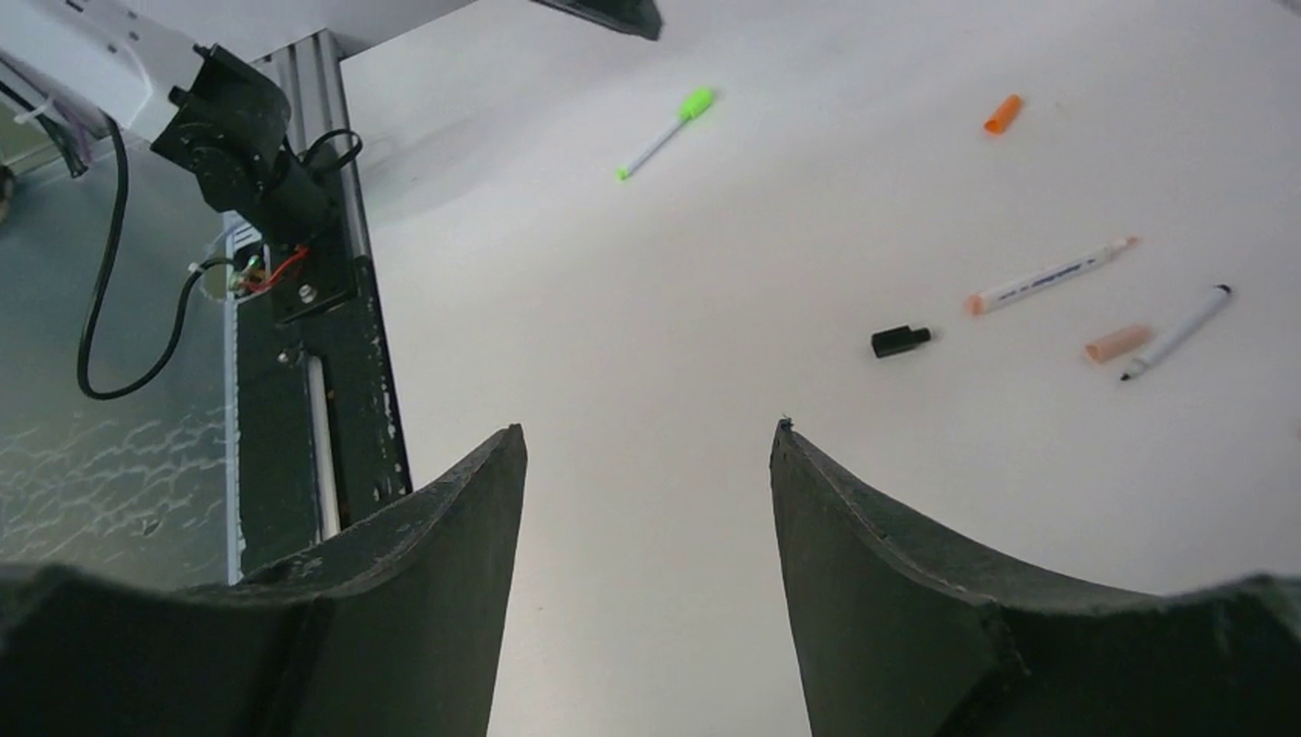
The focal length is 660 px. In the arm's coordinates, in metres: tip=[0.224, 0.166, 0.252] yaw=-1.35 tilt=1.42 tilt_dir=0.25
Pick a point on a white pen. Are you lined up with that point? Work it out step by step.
White pen: at (1172, 337)
Where the gripper would land if it went straight down: (742, 622)
Offset right in the image ~ 0.256 m
Offset up in the image ~ 0.143 m
Image right, in the arm's axes = (cos(yaw), sin(yaw)) = (cos(-1.35), sin(-1.35)) = (0.219, -0.976)
Image up, in the arm's axes = (-sin(yaw), cos(yaw)) = (0.976, 0.219)
Move = offset right * image right + offset up * image up = 0.256 * (0.219, -0.976) + 0.143 * (0.976, 0.219) = (0.196, -0.219) m
New position = tip + move = (0.224, 0.166) + (0.196, -0.219) = (0.420, -0.053) m
Length of the move = sqrt(0.196**2 + (-0.219)**2) = 0.294 m
Lined up (within 0.02 m)? 0.294 >= 0.02, so no
